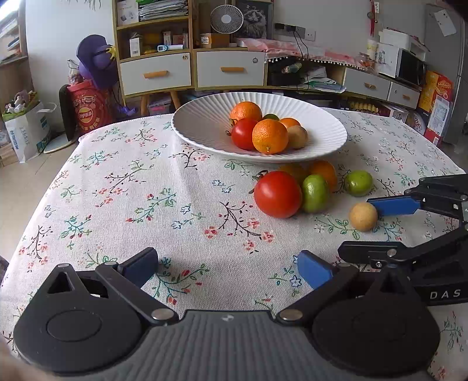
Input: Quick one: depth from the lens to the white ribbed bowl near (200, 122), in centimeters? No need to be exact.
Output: 25 centimeters
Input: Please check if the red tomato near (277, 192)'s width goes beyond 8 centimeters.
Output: No
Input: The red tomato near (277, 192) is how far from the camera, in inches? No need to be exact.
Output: 6 inches
